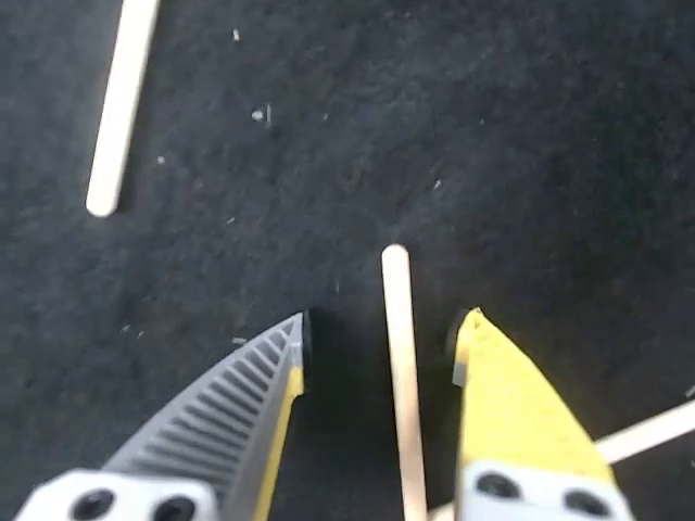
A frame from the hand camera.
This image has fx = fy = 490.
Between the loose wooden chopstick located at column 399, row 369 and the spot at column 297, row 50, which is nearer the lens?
The spot at column 297, row 50.
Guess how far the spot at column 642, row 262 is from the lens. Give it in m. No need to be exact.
~0.12m.
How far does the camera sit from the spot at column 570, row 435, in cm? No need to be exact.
~9cm.
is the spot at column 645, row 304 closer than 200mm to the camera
Yes.
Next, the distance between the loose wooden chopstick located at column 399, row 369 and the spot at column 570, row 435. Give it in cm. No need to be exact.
~4cm.
